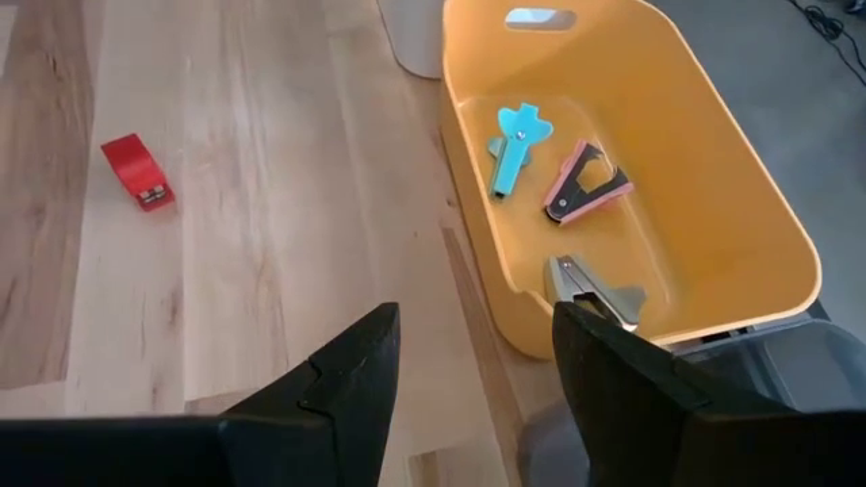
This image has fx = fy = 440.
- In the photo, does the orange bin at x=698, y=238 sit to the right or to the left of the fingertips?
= right
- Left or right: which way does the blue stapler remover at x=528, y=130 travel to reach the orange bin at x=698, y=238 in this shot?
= right
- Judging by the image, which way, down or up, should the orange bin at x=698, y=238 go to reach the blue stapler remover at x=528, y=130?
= up
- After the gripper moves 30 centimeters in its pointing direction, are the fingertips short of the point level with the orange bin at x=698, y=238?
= No
